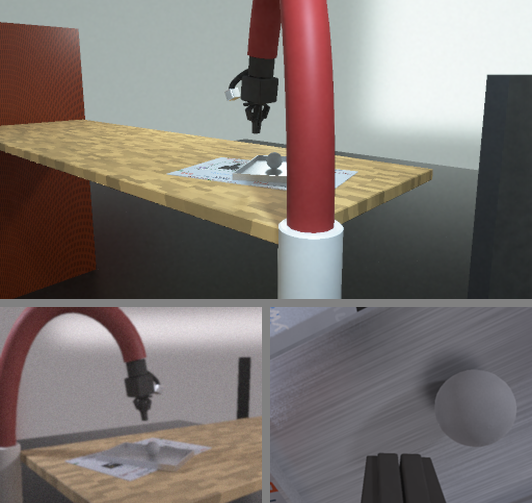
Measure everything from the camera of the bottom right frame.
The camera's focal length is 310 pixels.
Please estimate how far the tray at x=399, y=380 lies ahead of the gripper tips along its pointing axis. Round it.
9 centimetres
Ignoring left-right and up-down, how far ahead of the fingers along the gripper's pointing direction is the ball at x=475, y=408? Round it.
5 centimetres
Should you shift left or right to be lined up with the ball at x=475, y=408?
right
